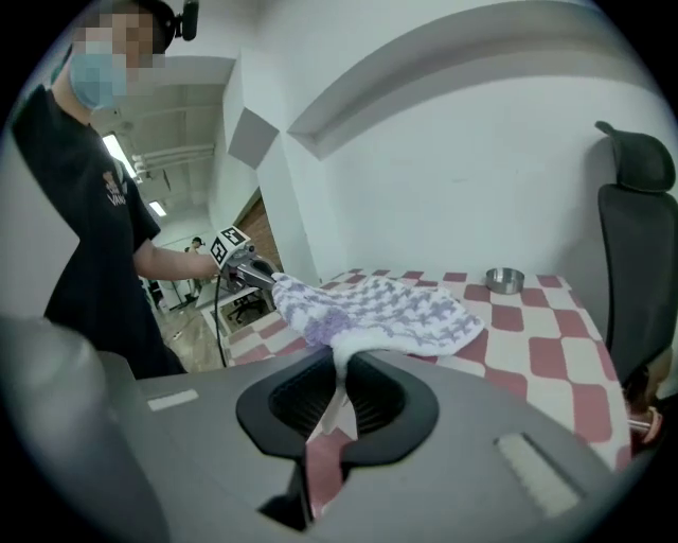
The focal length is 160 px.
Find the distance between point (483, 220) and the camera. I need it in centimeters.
38 cm.
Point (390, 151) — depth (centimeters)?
49 cm.
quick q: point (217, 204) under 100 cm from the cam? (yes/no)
No.
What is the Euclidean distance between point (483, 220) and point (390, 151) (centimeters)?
39 cm.
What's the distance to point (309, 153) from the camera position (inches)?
27 in.
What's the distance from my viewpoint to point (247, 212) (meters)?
1.76 m.
